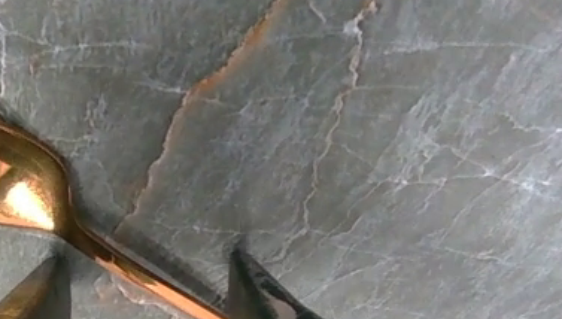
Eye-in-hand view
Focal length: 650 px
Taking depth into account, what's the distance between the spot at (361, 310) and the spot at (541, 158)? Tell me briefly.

The spot at (361, 310) and the spot at (541, 158) are 56 mm apart.

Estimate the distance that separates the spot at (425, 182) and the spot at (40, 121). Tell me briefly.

The Euclidean distance from the spot at (425, 182) to the spot at (40, 121) measures 79 mm.

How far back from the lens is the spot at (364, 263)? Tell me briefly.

In this image, the depth of the spot at (364, 263) is roughly 155 mm.

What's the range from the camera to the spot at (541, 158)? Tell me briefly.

The spot at (541, 158) appears at a camera distance of 141 mm.

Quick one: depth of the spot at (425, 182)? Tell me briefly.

The spot at (425, 182) lies at roughly 141 mm from the camera.

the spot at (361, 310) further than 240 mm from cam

No.

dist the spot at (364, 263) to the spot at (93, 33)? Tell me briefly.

The real-world distance between the spot at (364, 263) and the spot at (93, 33) is approximately 84 mm.

